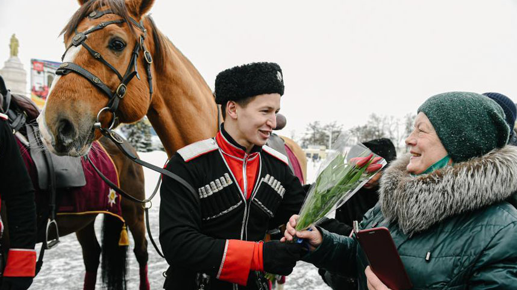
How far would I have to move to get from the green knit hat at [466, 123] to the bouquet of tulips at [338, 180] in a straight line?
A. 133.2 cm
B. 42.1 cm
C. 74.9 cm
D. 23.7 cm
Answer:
B.
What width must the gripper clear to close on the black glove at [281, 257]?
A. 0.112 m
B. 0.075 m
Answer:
A.
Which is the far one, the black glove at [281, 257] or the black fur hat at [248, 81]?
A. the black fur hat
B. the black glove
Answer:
A.
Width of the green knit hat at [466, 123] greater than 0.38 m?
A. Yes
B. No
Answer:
B.
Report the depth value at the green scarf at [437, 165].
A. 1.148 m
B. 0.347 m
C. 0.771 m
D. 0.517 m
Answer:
A.
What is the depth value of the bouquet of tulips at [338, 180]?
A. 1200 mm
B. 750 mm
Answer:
A.
